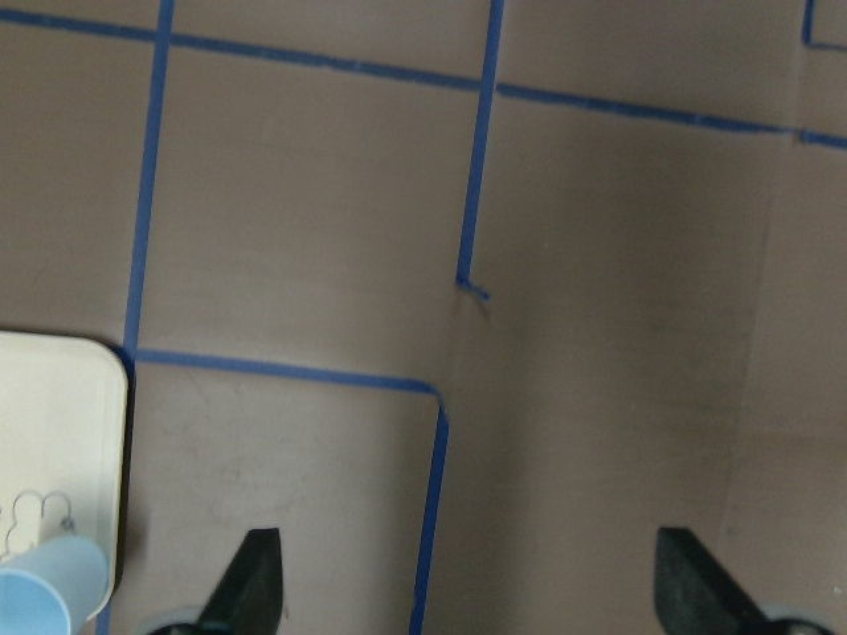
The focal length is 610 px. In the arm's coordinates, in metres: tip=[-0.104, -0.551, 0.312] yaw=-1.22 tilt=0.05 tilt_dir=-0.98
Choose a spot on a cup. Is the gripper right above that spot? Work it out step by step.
Cup: pixel (54, 585)
Where the gripper would land: (422, 355)
Gap right in the image ≈ -0.252 m
Gap up in the image ≈ -0.142 m
Image right, in the arm's axes = (cos(yaw), sin(yaw)) = (cos(-1.22), sin(-1.22)) = (0.344, -0.939)
Image up, in the arm's axes = (-sin(yaw), cos(yaw)) = (0.939, 0.344)
Move = gap right × image right + gap up × image up = -0.252 × (0.344, -0.939) + (-0.142) × (0.939, 0.344) = (-0.220, 0.188) m
Target = tip + move = (-0.104, -0.551) + (-0.220, 0.188) = (-0.324, -0.363) m
Distance to move = √((-0.220)² + 0.188²) = 0.289 m
Lined up (within 0.02 m)? 0.289 ≥ 0.02, so no
